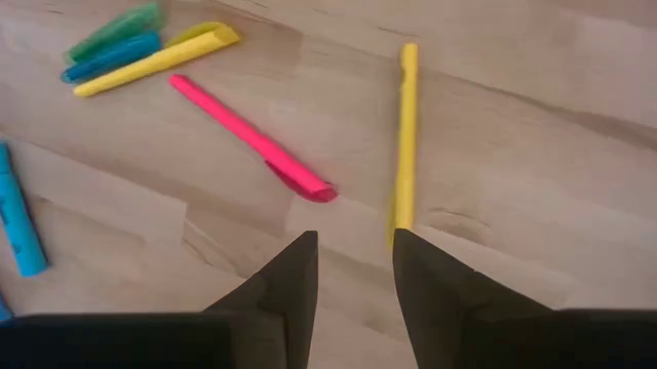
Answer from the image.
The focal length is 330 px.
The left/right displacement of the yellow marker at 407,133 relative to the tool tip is 4 centimeters to the right.
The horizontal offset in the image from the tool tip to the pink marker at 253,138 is 6 centimeters to the left.
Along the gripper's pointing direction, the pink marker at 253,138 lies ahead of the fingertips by 12 centimeters.
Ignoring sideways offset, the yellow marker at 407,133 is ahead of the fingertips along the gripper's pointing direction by 10 centimeters.
